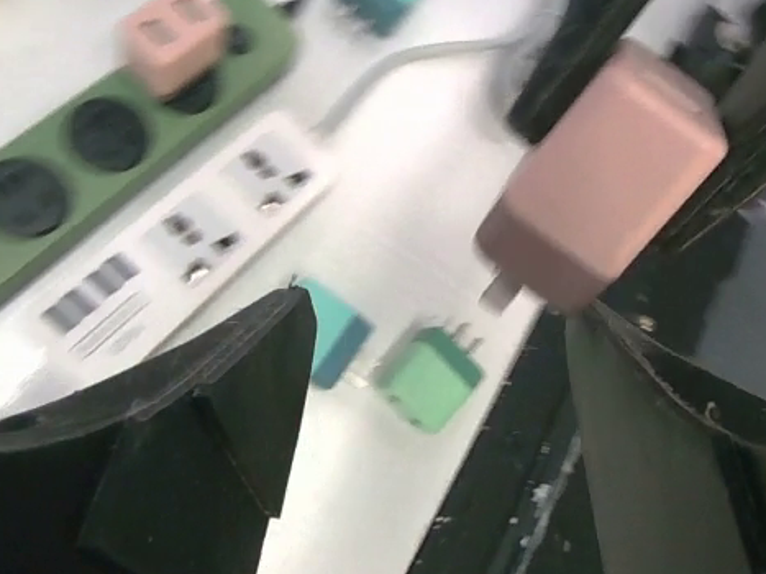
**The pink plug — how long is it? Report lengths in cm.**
6.2

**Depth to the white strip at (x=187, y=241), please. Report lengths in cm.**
30.1

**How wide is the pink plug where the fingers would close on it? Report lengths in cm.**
2.7

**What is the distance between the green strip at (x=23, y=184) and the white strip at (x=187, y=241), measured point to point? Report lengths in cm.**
7.1

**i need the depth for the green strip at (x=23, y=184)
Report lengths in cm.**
27.5

